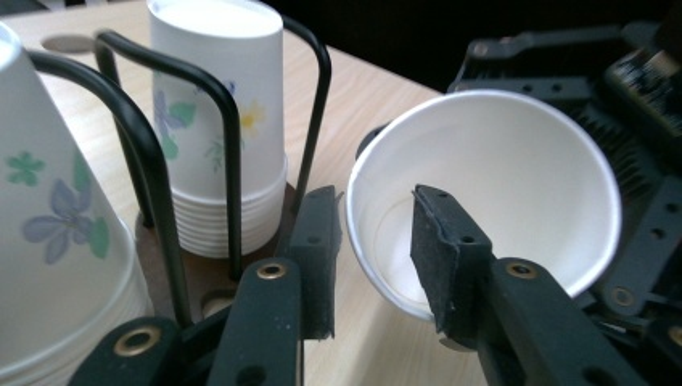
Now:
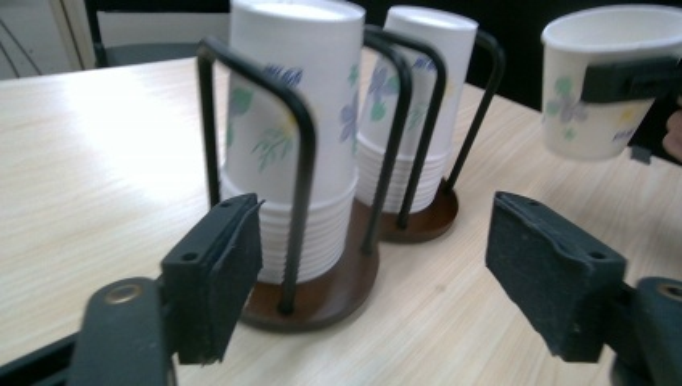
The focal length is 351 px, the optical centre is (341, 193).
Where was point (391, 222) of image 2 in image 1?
[224, 272]
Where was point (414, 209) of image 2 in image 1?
[248, 251]
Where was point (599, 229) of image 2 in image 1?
hidden
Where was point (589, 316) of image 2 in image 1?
on the gripper
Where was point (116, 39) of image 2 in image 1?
out of view
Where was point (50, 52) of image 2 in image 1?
out of view
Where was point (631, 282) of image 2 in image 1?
hidden
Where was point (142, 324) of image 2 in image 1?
on the gripper
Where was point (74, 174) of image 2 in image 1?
out of view
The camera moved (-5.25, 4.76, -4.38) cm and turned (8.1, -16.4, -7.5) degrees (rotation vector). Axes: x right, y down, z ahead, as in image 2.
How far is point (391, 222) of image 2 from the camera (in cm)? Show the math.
Same point in image 1: (224, 272)
Lens distortion: small
Corrected for the turn = (224, 272) rotated by (-8.1, 16.4, 7.5) degrees = (314, 311)
Disparity in y = 311 - 222 = 89 px
Pixels from centre = 311 - 193 = 118 px
Depth = (focal length * move down - pixels from centre * move ahead) / disparity = (351 * 4.76 - 118 * (-4.38)) / 89 = (1670.76 - (-516.84)) / 89 = 2187.6 / 89 = 24.6 cm
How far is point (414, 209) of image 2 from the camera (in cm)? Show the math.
Same point in image 1: (248, 251)
Lens distortion: small
Corrected for the turn = (248, 251) rotated by (-8.1, 16.4, 7.5) degrees = (339, 294)
Disparity in y = 294 - 209 = 85 px
Pixels from centre = 294 - 193 = 101 px
Depth = (focal length * move down - pixels from centre * move ahead) / disparity = (351 * 4.76 - 101 * (-4.38)) / 85 = (1670.76 - (-442.38)) / 85 = 2113.14 / 85 = 24.9 cm
